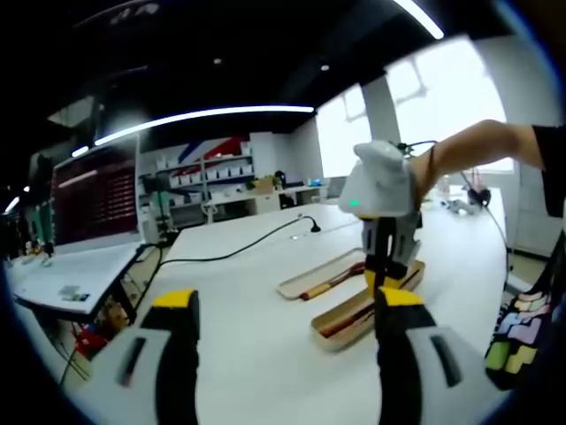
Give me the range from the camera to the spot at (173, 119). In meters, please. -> Approximately 2.92 m
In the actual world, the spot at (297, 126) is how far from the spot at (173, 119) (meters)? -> Approximately 3.51 m
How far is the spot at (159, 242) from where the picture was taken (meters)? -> Approximately 3.16 m
